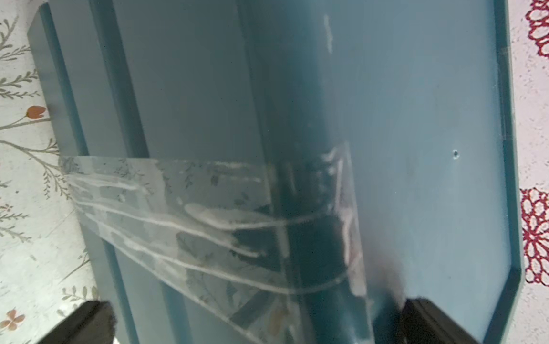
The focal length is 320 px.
depth at the surface at (x=424, y=268)	0.111 metres
farther one between the surface at (x=432, y=275) and the surface at (x=509, y=230)	the surface at (x=509, y=230)
shallower of the surface at (x=477, y=171) and the surface at (x=144, y=138)	the surface at (x=144, y=138)
the surface at (x=24, y=255) camera depth	0.211 metres
the surface at (x=13, y=340) camera distance	0.212 metres
the surface at (x=24, y=255) to the surface at (x=477, y=171) dist	0.269 metres
the surface at (x=432, y=275) distance from the surface at (x=13, y=340)	0.251 metres
